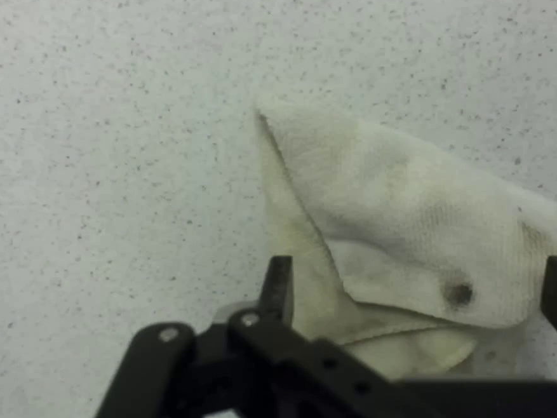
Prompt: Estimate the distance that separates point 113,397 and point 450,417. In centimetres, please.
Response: About 6.4 cm.

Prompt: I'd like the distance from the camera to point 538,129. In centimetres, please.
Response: About 20.2 cm.

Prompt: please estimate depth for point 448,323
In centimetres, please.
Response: About 21.8 cm.

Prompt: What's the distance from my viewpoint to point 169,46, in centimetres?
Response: About 22.9 cm.

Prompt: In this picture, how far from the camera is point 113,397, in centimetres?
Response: About 9.2 cm.

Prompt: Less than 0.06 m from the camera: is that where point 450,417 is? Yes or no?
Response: No.

